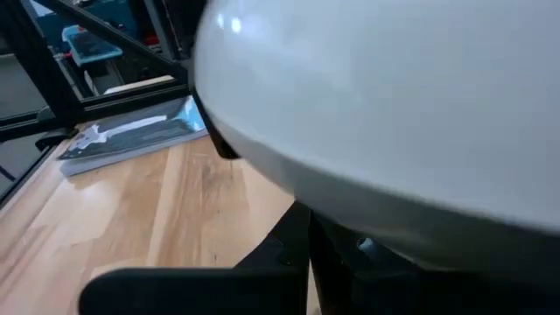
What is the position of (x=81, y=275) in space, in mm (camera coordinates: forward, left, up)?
(220, 156, -91)

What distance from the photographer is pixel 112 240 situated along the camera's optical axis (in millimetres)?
246

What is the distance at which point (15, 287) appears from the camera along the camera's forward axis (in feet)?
0.72

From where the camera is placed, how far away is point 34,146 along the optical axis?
44.8cm

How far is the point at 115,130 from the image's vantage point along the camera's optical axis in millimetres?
420

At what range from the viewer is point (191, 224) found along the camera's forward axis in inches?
9.73

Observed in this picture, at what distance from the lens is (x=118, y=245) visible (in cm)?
24.0

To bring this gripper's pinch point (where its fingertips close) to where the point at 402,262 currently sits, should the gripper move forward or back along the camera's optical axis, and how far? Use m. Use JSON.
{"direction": "back", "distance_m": 0.049}

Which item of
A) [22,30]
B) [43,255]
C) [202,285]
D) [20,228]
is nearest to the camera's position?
[202,285]

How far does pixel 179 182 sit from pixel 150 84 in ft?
1.11

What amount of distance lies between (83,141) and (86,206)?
15.5 centimetres

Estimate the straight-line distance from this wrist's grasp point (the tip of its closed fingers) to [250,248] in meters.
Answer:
0.12

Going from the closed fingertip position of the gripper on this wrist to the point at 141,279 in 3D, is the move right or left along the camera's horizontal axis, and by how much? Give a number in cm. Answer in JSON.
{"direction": "left", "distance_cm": 2.7}

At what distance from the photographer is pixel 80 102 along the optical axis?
499 mm

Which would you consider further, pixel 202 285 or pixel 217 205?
pixel 217 205

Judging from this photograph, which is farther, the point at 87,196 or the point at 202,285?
the point at 87,196

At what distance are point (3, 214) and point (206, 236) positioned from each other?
0.807 feet

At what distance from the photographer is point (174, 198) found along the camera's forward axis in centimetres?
28.1

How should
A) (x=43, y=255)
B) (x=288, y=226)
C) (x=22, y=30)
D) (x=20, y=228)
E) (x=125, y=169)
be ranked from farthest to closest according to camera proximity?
(x=22, y=30), (x=125, y=169), (x=20, y=228), (x=43, y=255), (x=288, y=226)

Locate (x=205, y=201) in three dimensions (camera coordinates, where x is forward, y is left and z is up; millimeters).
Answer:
(270, 71, -40)

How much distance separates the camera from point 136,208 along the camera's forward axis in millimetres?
277

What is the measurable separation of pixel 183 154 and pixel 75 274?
0.17 m

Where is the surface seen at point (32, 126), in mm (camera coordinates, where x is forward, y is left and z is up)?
(479, 423, 57)

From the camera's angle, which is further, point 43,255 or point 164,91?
point 164,91

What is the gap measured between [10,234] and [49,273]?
92 mm

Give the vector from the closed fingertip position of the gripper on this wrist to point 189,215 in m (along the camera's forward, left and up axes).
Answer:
(0.148, 0.093, -0.032)

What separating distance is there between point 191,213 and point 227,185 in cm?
4.5
